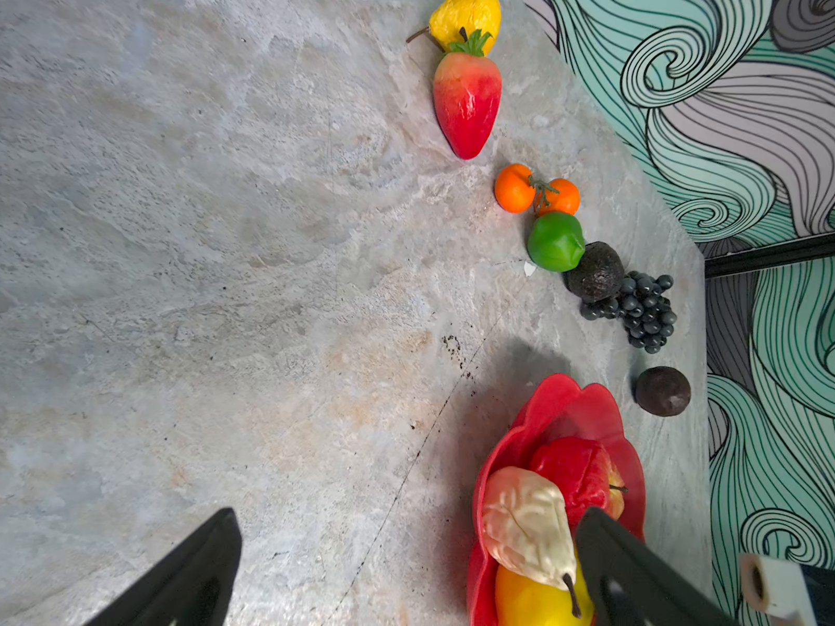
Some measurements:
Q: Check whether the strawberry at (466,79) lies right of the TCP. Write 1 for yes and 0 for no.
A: 1
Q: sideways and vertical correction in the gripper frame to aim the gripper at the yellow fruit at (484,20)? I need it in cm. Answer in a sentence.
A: It's 7 cm to the right and 17 cm up in the gripper's frame.
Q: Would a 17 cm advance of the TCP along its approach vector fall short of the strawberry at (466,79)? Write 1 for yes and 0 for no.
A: 1
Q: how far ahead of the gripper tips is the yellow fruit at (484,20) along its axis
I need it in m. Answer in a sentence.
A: Measured along the approach axis, the fingertips are short of the yellow fruit at (484,20) by 0.30 m.
